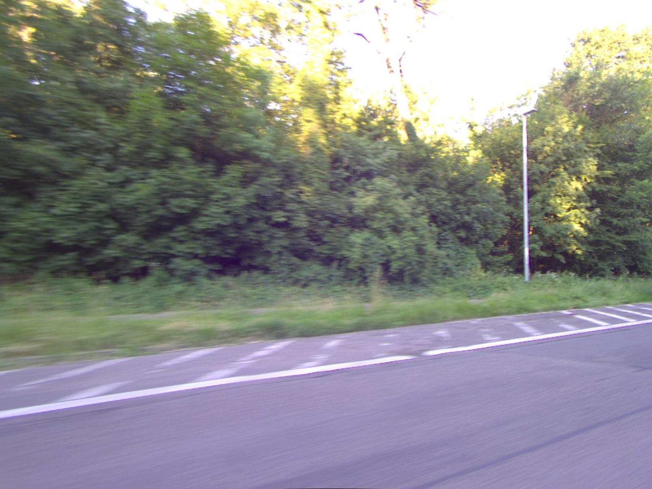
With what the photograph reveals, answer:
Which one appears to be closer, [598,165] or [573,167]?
[573,167]

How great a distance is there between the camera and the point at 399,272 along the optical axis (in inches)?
653

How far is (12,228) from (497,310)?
13205 millimetres

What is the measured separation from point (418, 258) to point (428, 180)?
18.0ft

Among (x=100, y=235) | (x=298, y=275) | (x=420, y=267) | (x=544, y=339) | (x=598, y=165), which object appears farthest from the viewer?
(x=598, y=165)

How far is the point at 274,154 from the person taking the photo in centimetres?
1333

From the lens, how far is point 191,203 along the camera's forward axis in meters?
12.2

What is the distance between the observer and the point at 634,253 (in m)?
27.0

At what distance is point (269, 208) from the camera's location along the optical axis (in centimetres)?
1498

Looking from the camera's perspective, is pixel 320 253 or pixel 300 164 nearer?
pixel 320 253

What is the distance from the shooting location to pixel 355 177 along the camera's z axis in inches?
654

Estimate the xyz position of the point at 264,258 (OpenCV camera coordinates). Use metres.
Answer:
(-2.12, 0.45, 13.85)

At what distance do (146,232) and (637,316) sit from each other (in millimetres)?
14013

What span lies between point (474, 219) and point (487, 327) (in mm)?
12514

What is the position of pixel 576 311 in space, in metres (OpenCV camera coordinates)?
(7.30, 1.88, 11.52)

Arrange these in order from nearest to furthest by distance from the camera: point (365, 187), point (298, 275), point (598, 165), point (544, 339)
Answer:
point (544, 339) < point (298, 275) < point (365, 187) < point (598, 165)

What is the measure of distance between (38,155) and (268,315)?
7.00 m

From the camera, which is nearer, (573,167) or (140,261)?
(140,261)

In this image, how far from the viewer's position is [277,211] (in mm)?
13342

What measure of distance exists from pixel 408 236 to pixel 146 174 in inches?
361

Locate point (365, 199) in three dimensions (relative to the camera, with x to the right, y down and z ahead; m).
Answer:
(1.41, -1.54, 14.27)

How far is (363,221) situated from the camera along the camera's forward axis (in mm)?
15941

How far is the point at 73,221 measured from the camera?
34.9 feet
